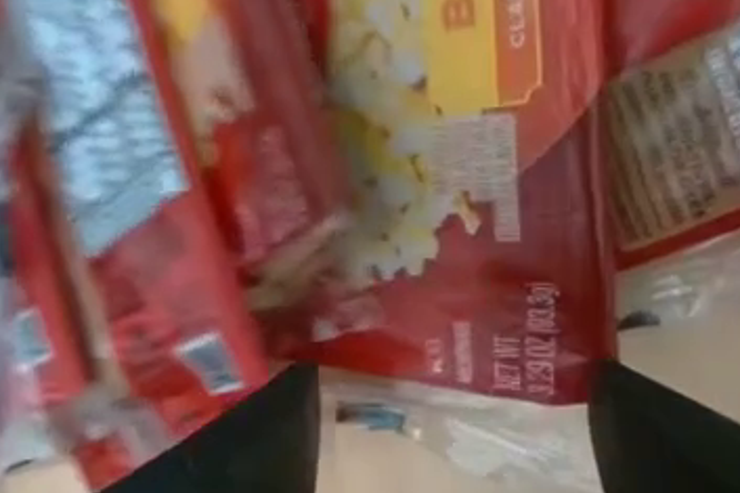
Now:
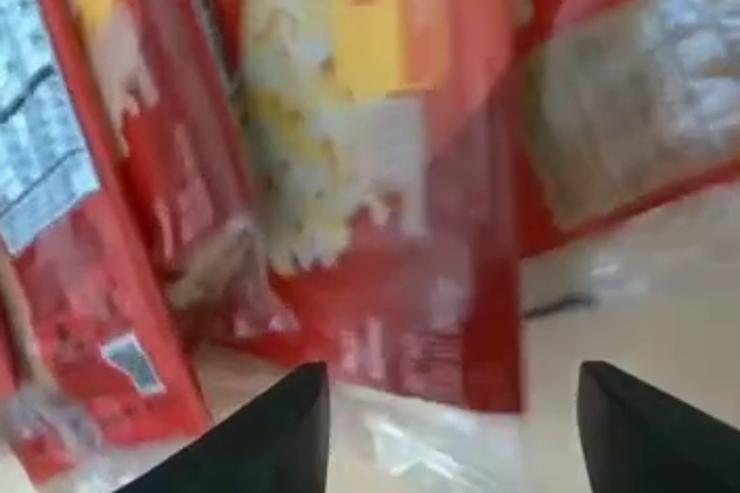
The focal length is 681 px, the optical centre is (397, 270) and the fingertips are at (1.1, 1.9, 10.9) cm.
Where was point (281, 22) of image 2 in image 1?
[372, 44]
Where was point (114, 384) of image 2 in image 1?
[187, 385]
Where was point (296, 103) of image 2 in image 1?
[383, 121]
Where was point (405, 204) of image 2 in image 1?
[496, 215]
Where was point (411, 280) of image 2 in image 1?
[502, 286]
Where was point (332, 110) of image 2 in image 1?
[421, 127]
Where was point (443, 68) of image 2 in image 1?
[537, 87]
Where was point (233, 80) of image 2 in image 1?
[321, 96]
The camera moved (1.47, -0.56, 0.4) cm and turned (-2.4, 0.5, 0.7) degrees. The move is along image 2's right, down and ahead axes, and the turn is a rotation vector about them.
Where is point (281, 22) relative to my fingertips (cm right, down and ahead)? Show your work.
In image 1: (372, 44)
Lens distortion: small
Without the rotation = (372, 44) rotated by (2.4, -0.5, -0.7) degrees = (363, 12)
Parallax in x = 363 - 281 = 82 px
Pixels from centre = 363 - 397 = -34 px
Depth = (focal length * move right - pixels from centre * move ahead) / parallax = (681 * 1.47 - (-34) * 0.4) / 82 = (1001.07 - (-13.6)) / 82 = 1014.67 / 82 = 12.4 cm
Right of the camera = (x - centre x) * depth / focal length = (281 - 397) * 12.4 / 681 = -2.1 cm
Down from the camera = (y - centre y) * depth / focal length = (22 - 270) * 12.4 / 681 = -4.5 cm
From the fingertips = (right, down, depth) - fingertips = (-2.1, -4.5, 12.4) - (1.1, 1.9, 10.9) = (-3.2, -6.4, 1.5) cm
Would closing now pinch that exact spot? no
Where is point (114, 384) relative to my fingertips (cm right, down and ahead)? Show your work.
In image 1: (187, 385)
Lens distortion: small
Without the rotation = (187, 385) rotated by (2.4, -0.5, -0.7) degrees = (183, 359)
Parallax in x = 183 - 114 = 69 px
Pixels from centre = 183 - 397 = -214 px
Depth = (focal length * move right - pixels from centre * move ahead) / parallax = (681 * 1.47 - (-214) * 0.4) / 69 = (1001.07 - (-85.6)) / 69 = 1086.67 / 69 = 15.7 cm
Right of the camera = (x - centre x) * depth / focal length = (114 - 397) * 15.7 / 681 = -6.5 cm
Down from the camera = (y - centre y) * depth / focal length = (384 - 270) * 15.7 / 681 = 2.6 cm
From the fingertips = (right, down, depth) - fingertips = (-6.5, 2.6, 15.7) - (1.1, 1.9, 10.9) = (-7.6, 0.7, 4.8) cm
Would closing now pinch that exact spot? no
